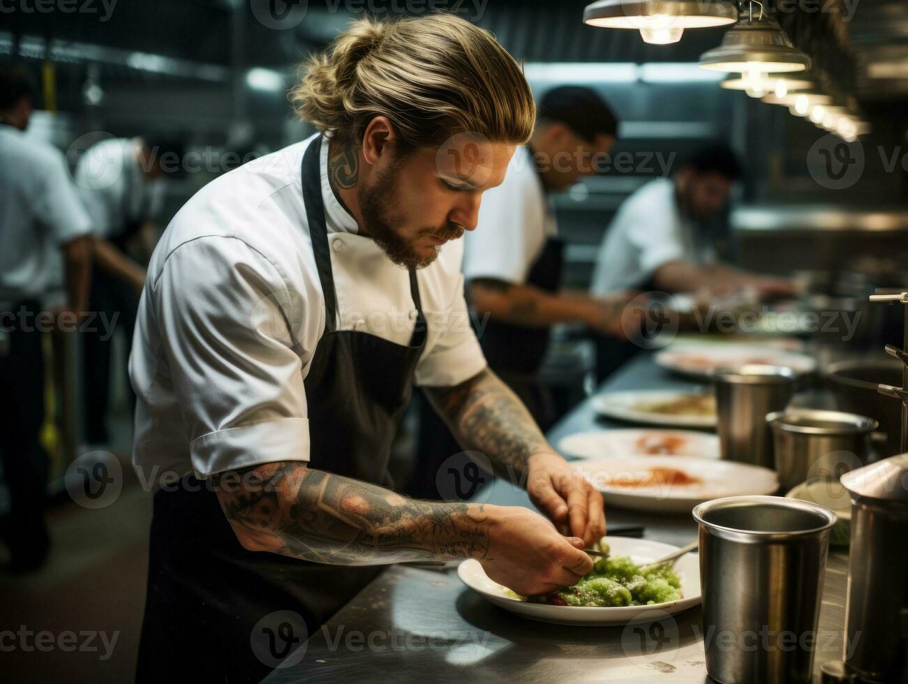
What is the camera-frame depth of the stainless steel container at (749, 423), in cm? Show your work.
Edges: (755, 364), (755, 465)
Real size across the line of sight: about 21.3 cm
Apparent size = 465 - 364 = 101 px
Focal length: about 920 px
Distance = focal length * real size / apparent size = 920 * 21.3 / 101 = 194.0 cm
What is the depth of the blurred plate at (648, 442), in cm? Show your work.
Edges: (558, 443), (719, 443)
Real size across the line of sight: about 38.3 cm
Apparent size = 719 - 558 = 161 px
Distance = focal length * real size / apparent size = 920 * 38.3 / 161 = 218.9 cm
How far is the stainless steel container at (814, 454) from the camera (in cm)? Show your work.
Edges: (767, 423), (877, 423)
Real size across the line of sight: about 19.9 cm
Apparent size = 877 - 767 = 110 px
Distance = focal length * real size / apparent size = 920 * 19.9 / 110 = 166.4 cm
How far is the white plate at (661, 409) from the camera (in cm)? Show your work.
Edges: (590, 403), (716, 411)
Real size across the line of sight: about 35.3 cm
Apparent size = sqrt((716 - 590)^2 + (411 - 403)^2) = 126 px
Distance = focal length * real size / apparent size = 920 * 35.3 / 126 = 257.7 cm
